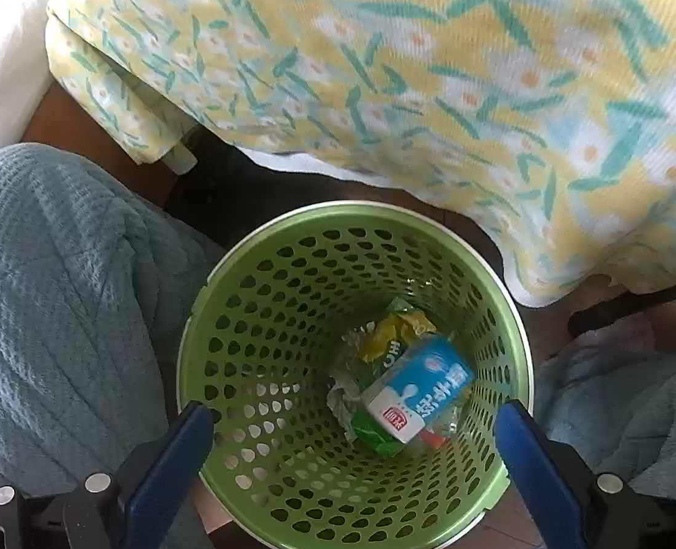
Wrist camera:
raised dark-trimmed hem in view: false
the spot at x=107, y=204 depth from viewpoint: 203 millimetres
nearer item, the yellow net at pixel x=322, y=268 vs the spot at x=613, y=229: no yellow net in this image
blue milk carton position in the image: x=418, y=393
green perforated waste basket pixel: x=257, y=329
